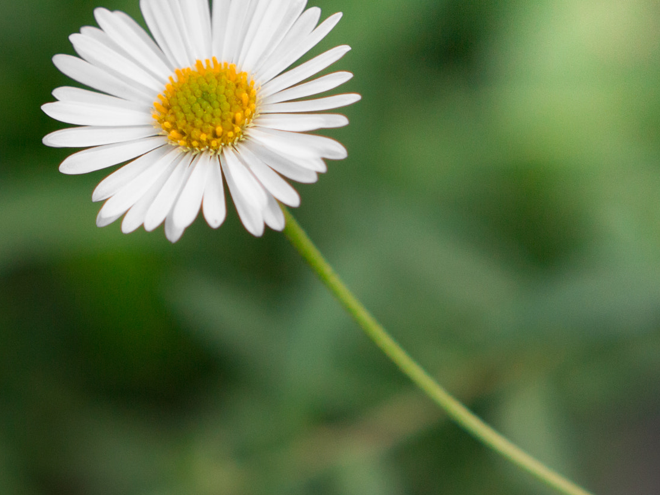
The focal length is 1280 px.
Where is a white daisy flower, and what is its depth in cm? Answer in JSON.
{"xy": [201, 103], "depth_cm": 8.2}
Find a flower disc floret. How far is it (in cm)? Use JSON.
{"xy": [206, 106], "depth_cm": 8.3}
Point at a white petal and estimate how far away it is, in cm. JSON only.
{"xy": [97, 135], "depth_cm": 8.4}
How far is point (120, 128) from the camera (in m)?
0.09
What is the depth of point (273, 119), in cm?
8.4
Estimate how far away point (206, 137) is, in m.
0.08
